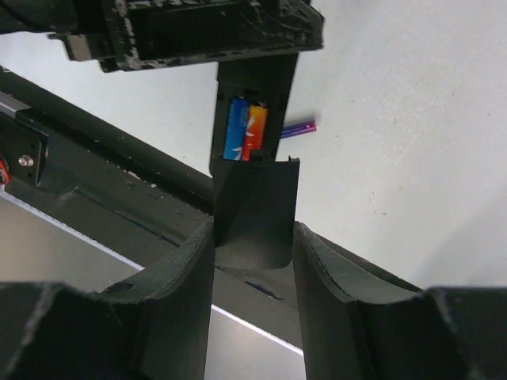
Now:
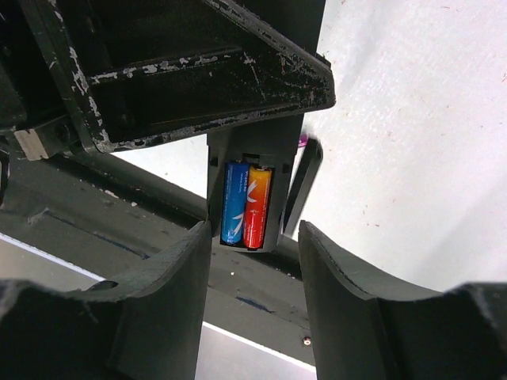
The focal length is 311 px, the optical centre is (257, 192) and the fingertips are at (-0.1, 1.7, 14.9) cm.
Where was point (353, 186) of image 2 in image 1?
[360, 172]
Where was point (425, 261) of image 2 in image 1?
[431, 255]
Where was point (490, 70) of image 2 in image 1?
[496, 57]
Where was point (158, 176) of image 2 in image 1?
[176, 160]
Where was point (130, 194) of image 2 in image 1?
[151, 176]
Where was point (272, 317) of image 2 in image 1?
[280, 305]
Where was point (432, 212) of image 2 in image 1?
[438, 203]
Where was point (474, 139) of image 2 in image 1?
[480, 127]
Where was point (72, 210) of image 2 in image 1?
[99, 189]
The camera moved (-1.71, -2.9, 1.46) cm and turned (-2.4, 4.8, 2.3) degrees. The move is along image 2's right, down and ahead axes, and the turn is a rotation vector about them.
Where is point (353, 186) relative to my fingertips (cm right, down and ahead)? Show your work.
Match in image 1: (360, 172)
Lens distortion: small
Without the rotation = (360, 172) rotated by (2.4, -4.8, -2.3) degrees = (331, 156)
Disparity in y = 156 − 186 = -30 px
Pixels from centre = 156 − 192 = -36 px
Depth = (focal length × move down − pixels from centre × move ahead) / disparity = (311 × (-2.9) − (-36) × 1.46) / (-30) = (-901.9 − (-52.56)) / (-30) = -849.34 / (-30) = 28.3 cm
Right of the camera = (x − centre x) × depth / focal length = (353 − 257) × 28.3 / 311 = 8.7 cm
Down from the camera = (y − centre y) × depth / focal length = (186 − 192) × 28.3 / 311 = -0.5 cm
Offset = (right, down, depth) − fingertips = (8.7, -0.5, 28.3) − (-0.1, 1.7, 14.9) = (8.8, -2.2, 13.4) cm
Between the fingers? no
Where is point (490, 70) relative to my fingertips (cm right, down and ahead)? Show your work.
Match in image 1: (496, 57)
Lens distortion: small
Without the rotation = (496, 57) rotated by (2.4, -4.8, -2.3) degrees = (456, 41)
Disparity in x = 456 − 490 = -34 px
Pixels from centre = 456 − 257 = 199 px
Depth = (focal length × move right − pixels from centre × move ahead) / disparity = (311 × (-1.71) − 199 × 1.46) / (-34) = (-531.81 − 290.54) / (-34) = -822.35 / (-34) = 24.2 cm
Right of the camera ≈ 18.5 cm
Down from the camera ≈ -9.7 cm
Offset = (right, down, depth) − fingertips = (18.5, -9.7, 24.2) − (-0.1, 1.7, 14.9) = (18.6, -11.4, 9.3) cm
Between the fingers? no
